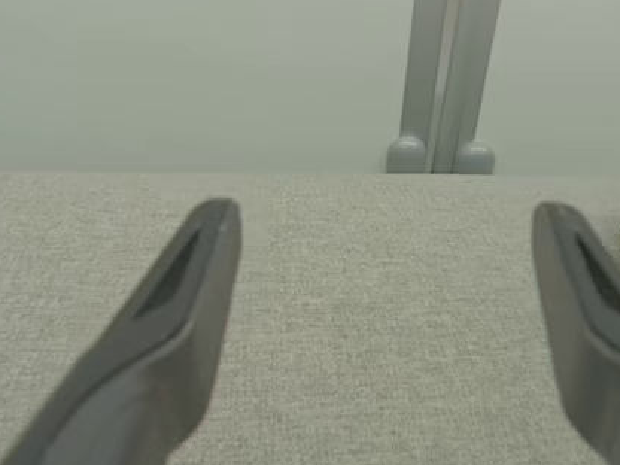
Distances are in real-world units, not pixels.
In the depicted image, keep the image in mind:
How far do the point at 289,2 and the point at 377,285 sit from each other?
409mm

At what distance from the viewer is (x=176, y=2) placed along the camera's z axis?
25.15 inches

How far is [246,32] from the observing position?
2.155 ft

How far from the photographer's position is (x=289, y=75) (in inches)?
26.89

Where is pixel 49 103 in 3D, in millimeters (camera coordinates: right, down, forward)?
(-238, -120, 680)

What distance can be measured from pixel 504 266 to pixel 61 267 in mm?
193

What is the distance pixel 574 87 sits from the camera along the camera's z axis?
700 mm

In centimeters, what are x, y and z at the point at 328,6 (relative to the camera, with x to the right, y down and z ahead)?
(1.7, -20.6, 65.0)

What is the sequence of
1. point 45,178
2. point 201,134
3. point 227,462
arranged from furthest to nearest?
point 201,134 → point 45,178 → point 227,462

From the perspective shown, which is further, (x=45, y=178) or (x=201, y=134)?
(x=201, y=134)

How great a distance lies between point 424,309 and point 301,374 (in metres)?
0.062

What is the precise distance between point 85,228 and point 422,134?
45.1 cm

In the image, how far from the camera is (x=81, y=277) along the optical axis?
31.0 centimetres

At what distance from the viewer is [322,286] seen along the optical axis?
30.8cm

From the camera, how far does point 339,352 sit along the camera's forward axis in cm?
27.4

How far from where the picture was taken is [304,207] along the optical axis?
1.217 ft

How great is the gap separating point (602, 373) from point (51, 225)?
30.8cm

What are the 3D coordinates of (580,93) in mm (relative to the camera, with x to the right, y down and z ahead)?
(271, -140, 704)

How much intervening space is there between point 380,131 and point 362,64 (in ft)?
0.246

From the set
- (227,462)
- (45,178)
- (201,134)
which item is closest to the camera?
(227,462)

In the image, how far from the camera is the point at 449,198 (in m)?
0.392

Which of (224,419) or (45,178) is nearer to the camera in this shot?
(224,419)
